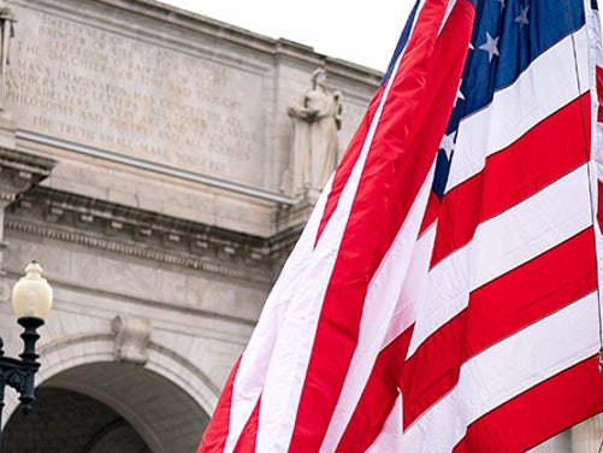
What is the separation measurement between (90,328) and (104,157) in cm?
335

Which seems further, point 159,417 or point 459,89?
point 159,417

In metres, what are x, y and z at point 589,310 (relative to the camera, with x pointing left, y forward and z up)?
(-1.31, 7.15, -0.38)

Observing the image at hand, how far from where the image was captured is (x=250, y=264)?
103ft

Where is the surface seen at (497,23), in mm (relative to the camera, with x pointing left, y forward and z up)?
(-1005, 8061, 1038)

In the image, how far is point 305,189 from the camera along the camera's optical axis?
31626mm

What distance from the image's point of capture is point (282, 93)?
32.9 metres

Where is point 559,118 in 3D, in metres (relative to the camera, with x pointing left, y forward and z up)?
(-1.28, 7.80, 0.53)

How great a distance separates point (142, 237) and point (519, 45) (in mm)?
22287

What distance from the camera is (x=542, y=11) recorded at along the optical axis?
8106mm

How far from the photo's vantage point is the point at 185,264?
30.6m

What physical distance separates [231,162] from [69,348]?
5511 millimetres

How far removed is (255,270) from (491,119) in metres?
23.7

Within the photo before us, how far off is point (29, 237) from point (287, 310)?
22026 millimetres

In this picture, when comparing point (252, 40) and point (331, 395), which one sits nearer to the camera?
point (331, 395)

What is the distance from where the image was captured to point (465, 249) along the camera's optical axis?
7.69 metres

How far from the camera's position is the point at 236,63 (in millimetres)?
32518

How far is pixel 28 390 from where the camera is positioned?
14.2 m

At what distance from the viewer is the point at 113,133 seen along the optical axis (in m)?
30.6

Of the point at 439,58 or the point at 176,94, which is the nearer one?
the point at 439,58

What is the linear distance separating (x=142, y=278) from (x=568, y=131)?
2277cm
